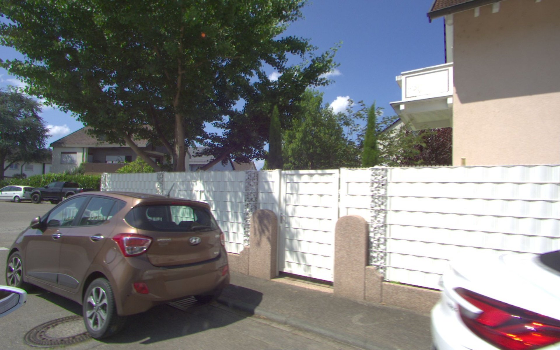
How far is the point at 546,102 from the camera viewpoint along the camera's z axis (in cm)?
532

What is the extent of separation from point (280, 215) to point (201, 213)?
1.69 metres

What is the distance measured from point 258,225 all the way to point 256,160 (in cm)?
570

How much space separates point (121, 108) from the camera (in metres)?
7.42

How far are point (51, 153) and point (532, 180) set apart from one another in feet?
168

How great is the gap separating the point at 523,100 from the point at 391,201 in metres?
3.72

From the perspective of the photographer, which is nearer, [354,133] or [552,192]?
[552,192]

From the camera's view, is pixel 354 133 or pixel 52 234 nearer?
pixel 52 234

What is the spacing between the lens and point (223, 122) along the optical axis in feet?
42.4

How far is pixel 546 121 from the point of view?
5317 mm

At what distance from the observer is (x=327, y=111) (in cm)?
627

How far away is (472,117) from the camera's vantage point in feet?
19.5

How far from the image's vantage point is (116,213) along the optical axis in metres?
3.74

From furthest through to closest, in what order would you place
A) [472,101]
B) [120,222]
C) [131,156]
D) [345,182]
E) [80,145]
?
1. [131,156]
2. [80,145]
3. [472,101]
4. [345,182]
5. [120,222]

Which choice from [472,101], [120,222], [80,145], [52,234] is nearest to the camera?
[120,222]

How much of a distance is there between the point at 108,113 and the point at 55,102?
1.78 meters

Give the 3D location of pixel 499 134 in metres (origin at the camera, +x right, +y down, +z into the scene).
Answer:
(4.36, -0.89, 5.69)

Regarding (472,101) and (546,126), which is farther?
(472,101)

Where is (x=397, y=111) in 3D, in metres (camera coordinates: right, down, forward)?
(3.73, -2.12, 9.14)

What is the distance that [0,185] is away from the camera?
3209cm

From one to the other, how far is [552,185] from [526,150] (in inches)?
105

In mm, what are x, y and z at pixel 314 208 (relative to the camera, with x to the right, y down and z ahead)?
(607, 468, 5030)

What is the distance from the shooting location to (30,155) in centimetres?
3503
